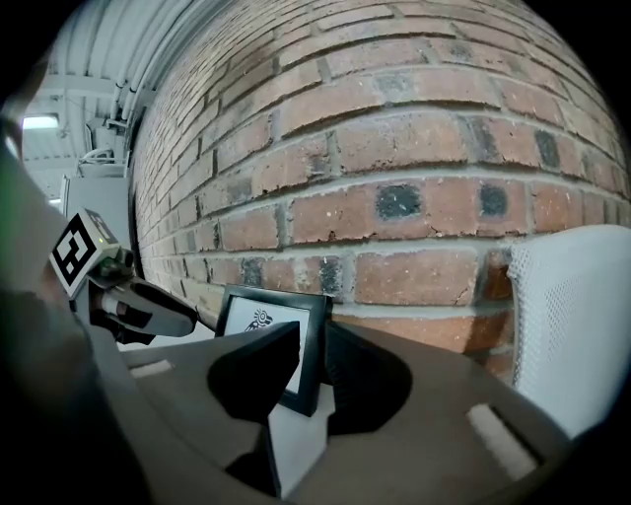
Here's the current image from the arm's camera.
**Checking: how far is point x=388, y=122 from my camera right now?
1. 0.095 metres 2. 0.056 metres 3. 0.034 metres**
1

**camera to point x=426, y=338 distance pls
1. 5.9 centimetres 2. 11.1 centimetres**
2

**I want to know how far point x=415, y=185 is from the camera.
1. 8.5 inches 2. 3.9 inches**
2

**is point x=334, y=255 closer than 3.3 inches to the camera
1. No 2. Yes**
1

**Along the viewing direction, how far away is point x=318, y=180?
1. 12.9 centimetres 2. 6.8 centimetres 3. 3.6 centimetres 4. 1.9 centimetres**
1

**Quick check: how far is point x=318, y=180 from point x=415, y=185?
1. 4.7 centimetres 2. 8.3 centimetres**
2

